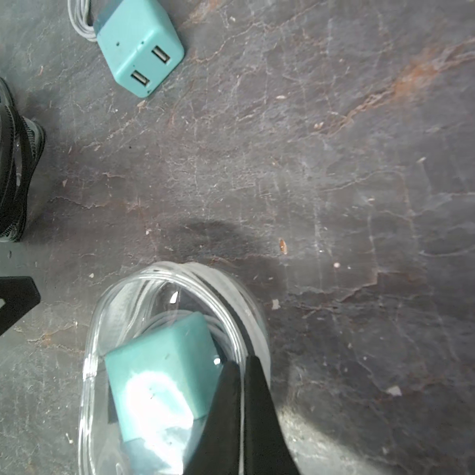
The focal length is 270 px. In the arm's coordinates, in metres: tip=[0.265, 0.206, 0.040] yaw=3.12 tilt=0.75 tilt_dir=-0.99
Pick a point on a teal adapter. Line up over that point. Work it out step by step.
Teal adapter: pixel (160, 369)
Where the gripper would land: (269, 358)
Error right in the picture ≈ -0.029 m
Error up in the picture ≈ 0.001 m
Picture right, in the arm's axes = (cos(yaw), sin(yaw)) = (cos(3.12), sin(3.12)) = (-1.000, 0.022)
Picture up, in the arm's axes = (-sin(yaw), cos(yaw)) = (-0.022, -1.000)
Move = error right * picture right + error up * picture up = -0.029 * (-1.000, 0.022) + 0.001 * (-0.022, -1.000) = (0.029, -0.002) m
New position = tip + move = (0.265, 0.206) + (0.029, -0.002) = (0.294, 0.204) m
Length of the move = sqrt(0.029^2 + (-0.002)^2) = 0.029 m
Lined up to begin with (within 0.02 m)? 0.029 >= 0.02, so no
